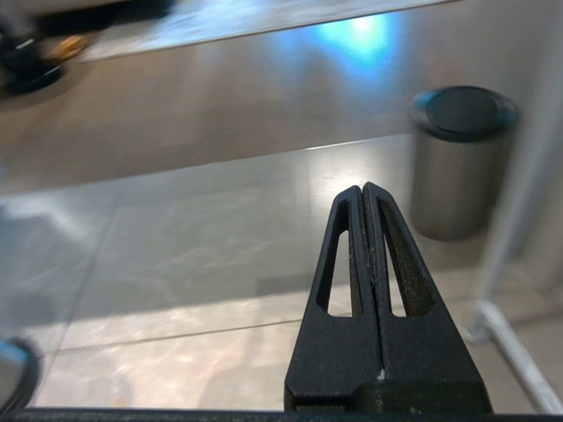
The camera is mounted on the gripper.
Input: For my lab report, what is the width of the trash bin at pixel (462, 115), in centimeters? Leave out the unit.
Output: 18.8
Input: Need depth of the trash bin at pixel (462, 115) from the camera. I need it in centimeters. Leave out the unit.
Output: 78.2
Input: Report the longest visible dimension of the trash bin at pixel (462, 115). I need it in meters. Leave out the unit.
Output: 0.352
